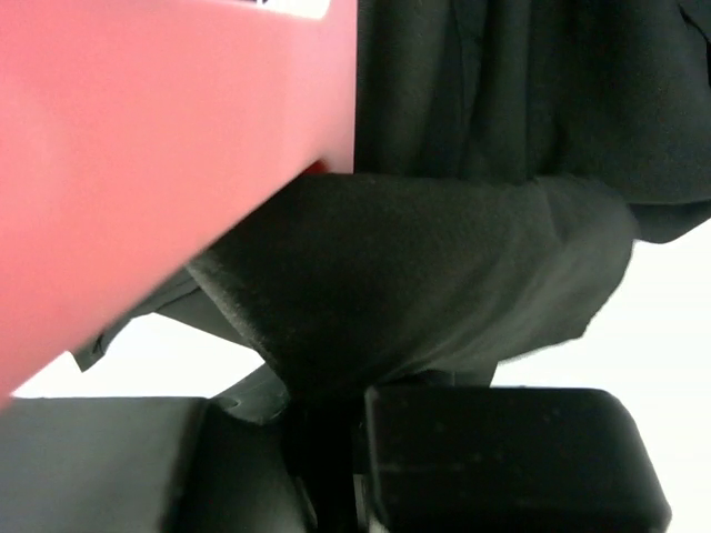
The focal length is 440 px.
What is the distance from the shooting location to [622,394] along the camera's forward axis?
22.9 cm

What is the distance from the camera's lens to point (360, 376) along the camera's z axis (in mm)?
84

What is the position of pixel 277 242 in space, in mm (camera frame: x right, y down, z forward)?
(-14, -5, 77)

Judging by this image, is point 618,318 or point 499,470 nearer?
point 499,470

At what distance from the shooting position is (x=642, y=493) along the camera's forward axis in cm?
2.9

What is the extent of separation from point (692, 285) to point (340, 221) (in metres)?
0.207

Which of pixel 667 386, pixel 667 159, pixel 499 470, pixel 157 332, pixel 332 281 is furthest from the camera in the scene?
pixel 157 332

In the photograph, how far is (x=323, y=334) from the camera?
82 mm

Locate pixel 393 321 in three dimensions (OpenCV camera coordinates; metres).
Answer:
(0.007, 0.010, 0.084)

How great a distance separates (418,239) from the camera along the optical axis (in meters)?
0.083

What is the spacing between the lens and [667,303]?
0.211m

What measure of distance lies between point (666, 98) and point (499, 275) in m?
0.138

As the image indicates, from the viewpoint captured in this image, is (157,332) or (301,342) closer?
(301,342)

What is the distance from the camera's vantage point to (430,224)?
0.083 m

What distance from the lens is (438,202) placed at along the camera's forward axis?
0.085 m

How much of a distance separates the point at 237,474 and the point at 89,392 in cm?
43.9
